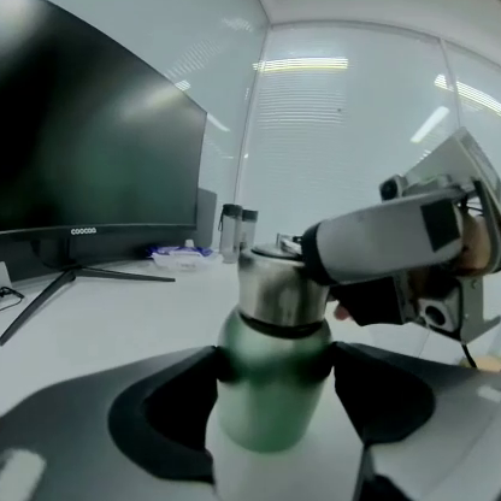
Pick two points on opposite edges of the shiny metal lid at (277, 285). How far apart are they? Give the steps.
Physical size ≈ 2.6 cm
Opposite edges: (240, 285), (322, 285)
Size in pixels = 322 − 240 = 82 px
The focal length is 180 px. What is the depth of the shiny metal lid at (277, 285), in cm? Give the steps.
Distance from the camera = focal length × physical size / size in pixels = 180 × 2.6 / 82 = 5.7 cm
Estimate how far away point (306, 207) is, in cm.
86.6
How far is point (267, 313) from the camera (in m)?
0.05
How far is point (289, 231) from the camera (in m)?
0.91
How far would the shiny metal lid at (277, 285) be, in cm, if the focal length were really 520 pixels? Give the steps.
Distance from the camera = focal length × physical size / size in pixels = 520 × 2.6 / 82 = 16.5 cm
